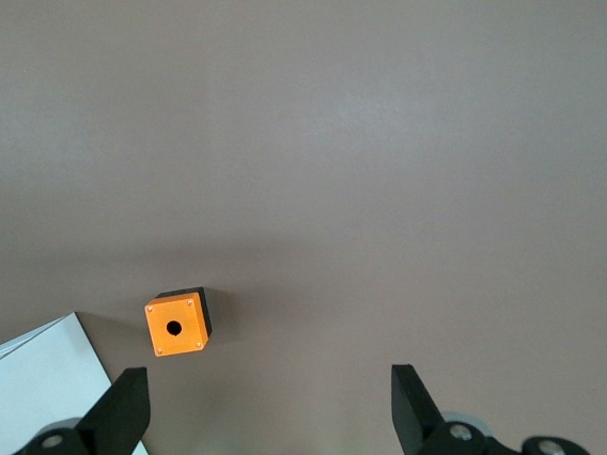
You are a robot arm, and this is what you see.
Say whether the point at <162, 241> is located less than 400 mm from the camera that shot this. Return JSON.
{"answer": false}
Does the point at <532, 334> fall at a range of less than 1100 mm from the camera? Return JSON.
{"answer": true}
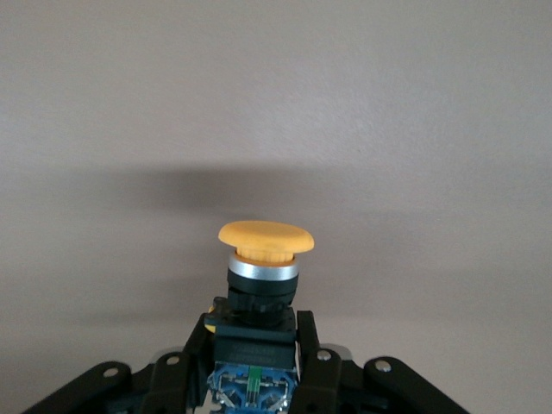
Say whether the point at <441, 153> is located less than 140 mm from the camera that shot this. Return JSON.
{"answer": false}
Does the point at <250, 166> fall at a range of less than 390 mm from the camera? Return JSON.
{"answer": true}
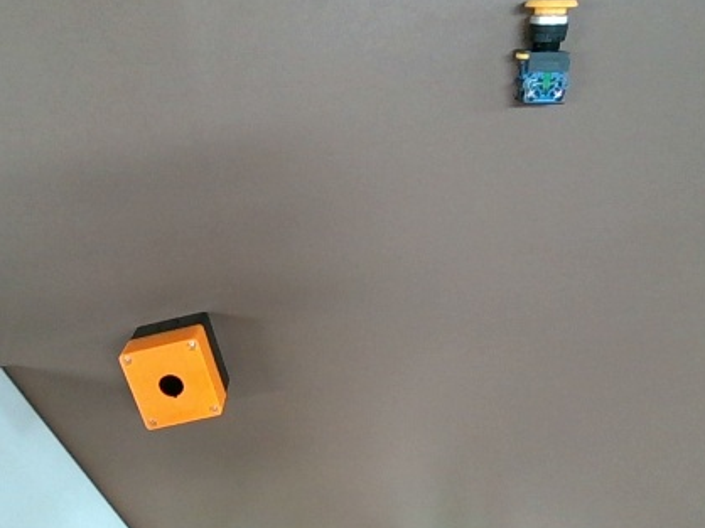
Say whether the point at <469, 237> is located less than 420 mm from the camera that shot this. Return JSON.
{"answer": false}
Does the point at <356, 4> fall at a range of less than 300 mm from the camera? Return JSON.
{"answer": false}
